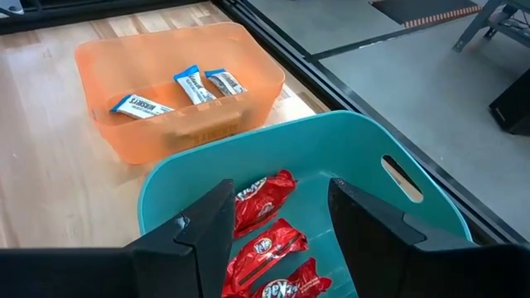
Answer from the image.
[request] the teal basket located at 389,149 less than 0.1 m from the end effector fingertips
Options: No | Yes
[reply] No
